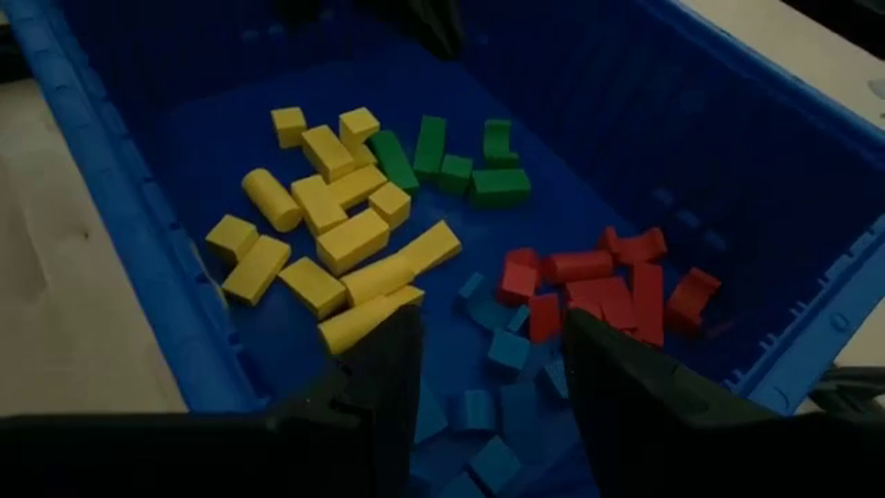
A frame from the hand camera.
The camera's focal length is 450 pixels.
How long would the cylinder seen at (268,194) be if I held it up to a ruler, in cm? 7.0 cm
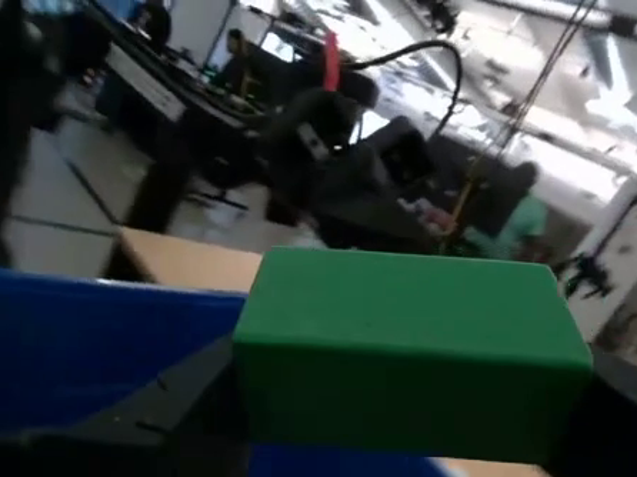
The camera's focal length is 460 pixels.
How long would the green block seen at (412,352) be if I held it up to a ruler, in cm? 6.1 cm
